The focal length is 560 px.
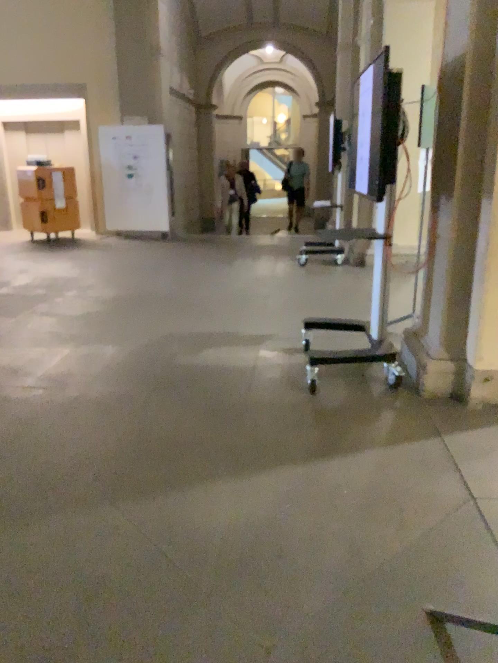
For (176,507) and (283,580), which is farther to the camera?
(176,507)

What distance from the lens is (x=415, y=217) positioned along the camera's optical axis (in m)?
4.08

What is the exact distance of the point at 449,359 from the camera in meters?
3.20

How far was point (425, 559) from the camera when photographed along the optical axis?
1.93 meters

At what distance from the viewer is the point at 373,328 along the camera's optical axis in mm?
3582

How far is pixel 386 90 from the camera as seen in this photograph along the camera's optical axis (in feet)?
8.91

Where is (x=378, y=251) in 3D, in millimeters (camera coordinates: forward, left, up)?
(3492, -818, 458)

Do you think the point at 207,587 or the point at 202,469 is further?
the point at 202,469

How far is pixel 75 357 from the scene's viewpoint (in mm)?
3975

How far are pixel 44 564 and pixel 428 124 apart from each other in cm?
311

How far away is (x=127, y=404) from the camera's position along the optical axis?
10.5 feet

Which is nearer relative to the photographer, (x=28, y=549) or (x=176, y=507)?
(x=28, y=549)

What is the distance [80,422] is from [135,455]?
0.51 m

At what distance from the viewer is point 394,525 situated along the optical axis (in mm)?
2111

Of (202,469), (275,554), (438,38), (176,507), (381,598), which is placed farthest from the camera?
(438,38)

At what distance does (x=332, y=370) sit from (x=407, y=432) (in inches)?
34.7

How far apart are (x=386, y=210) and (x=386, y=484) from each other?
168 cm

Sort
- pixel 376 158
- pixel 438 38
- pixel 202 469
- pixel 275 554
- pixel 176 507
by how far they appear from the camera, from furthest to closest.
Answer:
1. pixel 438 38
2. pixel 376 158
3. pixel 202 469
4. pixel 176 507
5. pixel 275 554

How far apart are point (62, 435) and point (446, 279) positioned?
2257 mm

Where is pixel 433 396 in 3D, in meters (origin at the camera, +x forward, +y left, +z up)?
(3.20, -1.06, -0.41)

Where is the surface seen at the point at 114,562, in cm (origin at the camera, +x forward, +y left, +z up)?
(193, 46, -82)

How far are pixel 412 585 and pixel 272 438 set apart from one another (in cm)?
112

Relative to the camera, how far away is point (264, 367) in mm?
3760
